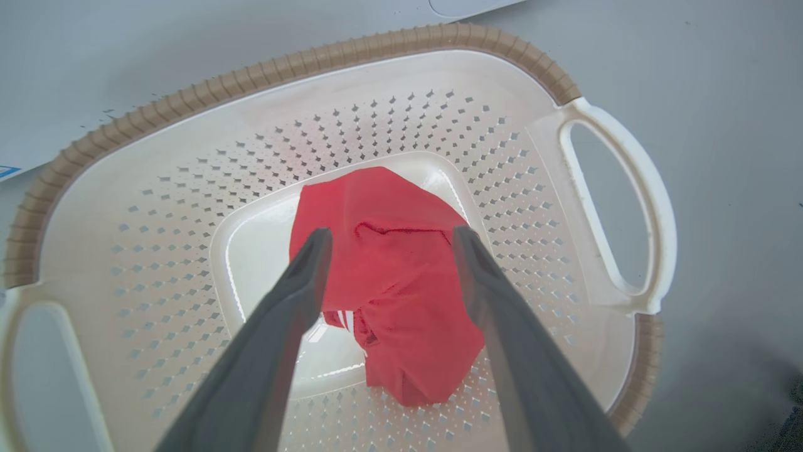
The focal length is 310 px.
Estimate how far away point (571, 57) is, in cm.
33.1
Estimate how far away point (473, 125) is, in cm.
24.1
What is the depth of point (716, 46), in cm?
34.0
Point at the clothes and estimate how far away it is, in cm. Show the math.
Pixel: (401, 295)
Edges: (367, 168), (402, 404)
Span in the image = sqrt((402 - 367)^2 + (404 - 168)^2) = 239 px
Physical span: about 18.1 cm
Distance = focal length * physical span / span in the image = 310 * 18.1 / 239 = 23.5 cm
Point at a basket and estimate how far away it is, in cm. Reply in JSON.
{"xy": [301, 63], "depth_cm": 15.3}
